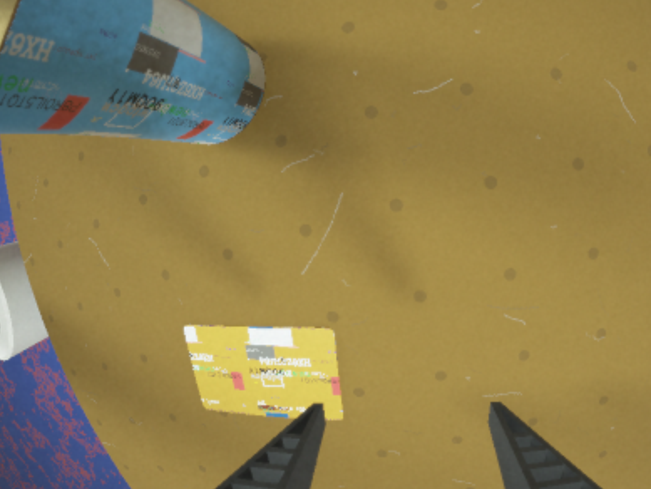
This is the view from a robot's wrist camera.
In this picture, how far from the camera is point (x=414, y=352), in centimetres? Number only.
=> 17.4
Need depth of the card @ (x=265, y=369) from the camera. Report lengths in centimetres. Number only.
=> 19.4
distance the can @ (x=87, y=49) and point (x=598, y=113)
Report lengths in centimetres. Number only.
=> 18.7
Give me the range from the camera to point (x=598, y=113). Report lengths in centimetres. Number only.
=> 13.5
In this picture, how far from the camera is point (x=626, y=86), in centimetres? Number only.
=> 12.8
